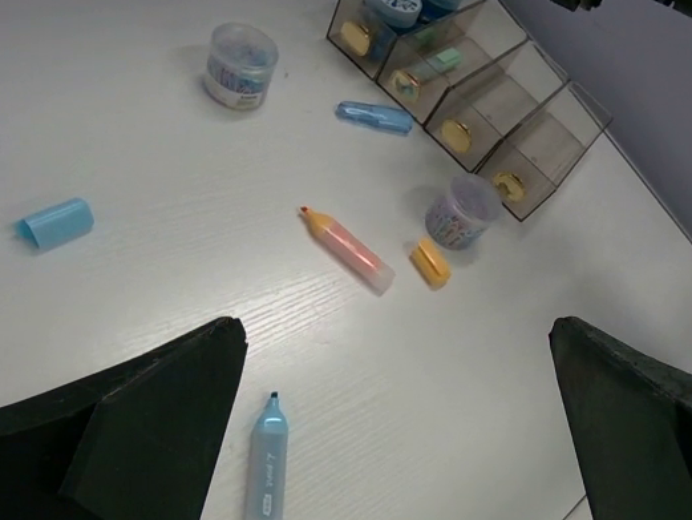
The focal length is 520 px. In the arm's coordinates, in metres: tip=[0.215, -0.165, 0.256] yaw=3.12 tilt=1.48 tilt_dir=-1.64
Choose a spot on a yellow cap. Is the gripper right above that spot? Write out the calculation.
Yellow cap: at (427, 256)
Where the gripper would land: (248, 482)
Gap right in the image ~ 0.128 m
Gap up in the image ~ 0.209 m
Image right, in the arm's axes = (cos(yaw), sin(yaw)) = (cos(3.12), sin(3.12)) = (-1.000, 0.022)
Image up, in the arm's axes = (-sin(yaw), cos(yaw)) = (-0.022, -1.000)
Move = gap right * image right + gap up * image up = 0.128 * (-1.000, 0.022) + 0.209 * (-0.022, -1.000) = (-0.133, -0.206) m
Goal = tip + move = (0.215, -0.165) + (-0.133, -0.206) = (0.082, -0.371) m
Distance to move = sqrt((-0.133)**2 + (-0.206)**2) = 0.245 m
Lined up (within 0.02 m)? 0.245 >= 0.02, so no
